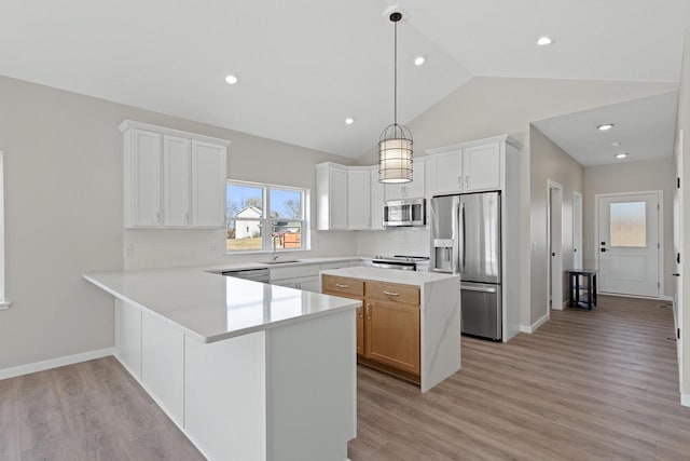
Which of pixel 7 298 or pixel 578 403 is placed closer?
pixel 578 403

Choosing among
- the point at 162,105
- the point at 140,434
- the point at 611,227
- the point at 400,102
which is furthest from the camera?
the point at 611,227

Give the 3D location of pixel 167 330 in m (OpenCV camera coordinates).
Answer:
(-1.23, 0.69, 2.41)

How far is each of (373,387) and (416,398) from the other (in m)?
0.37

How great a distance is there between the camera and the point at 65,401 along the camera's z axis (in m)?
2.69

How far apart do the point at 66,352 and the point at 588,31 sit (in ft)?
18.0

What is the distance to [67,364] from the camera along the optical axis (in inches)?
134

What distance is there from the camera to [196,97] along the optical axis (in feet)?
12.9

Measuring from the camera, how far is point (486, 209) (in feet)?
13.7

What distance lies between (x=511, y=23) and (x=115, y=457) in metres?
4.25

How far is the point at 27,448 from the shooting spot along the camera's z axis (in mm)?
2109

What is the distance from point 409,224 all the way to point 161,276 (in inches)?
134

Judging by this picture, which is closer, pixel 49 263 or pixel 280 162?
pixel 49 263

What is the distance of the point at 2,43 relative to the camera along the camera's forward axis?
2.84m

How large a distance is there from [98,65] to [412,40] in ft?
10.3

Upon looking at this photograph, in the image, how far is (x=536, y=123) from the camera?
4453 mm

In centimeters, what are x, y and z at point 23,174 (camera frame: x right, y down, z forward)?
(-294, -51, 318)

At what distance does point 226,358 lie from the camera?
1791mm

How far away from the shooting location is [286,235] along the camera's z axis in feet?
17.8

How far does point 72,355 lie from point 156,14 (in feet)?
10.8

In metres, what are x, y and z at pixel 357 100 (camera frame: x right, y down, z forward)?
(0.17, -1.78, 4.80)

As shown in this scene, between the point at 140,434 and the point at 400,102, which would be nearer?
the point at 140,434

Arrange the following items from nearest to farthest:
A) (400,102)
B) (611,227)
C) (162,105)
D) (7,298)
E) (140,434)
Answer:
(140,434) → (7,298) → (162,105) → (400,102) → (611,227)
